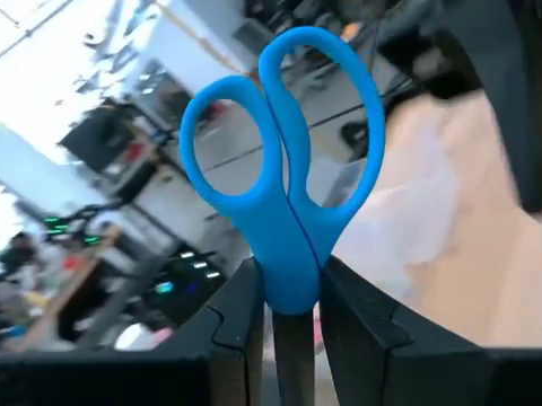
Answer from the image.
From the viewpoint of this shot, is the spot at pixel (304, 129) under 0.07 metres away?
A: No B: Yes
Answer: A
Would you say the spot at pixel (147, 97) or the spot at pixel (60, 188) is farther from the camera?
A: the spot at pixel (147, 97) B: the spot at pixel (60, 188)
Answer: A
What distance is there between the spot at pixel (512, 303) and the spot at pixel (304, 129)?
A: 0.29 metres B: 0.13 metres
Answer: A
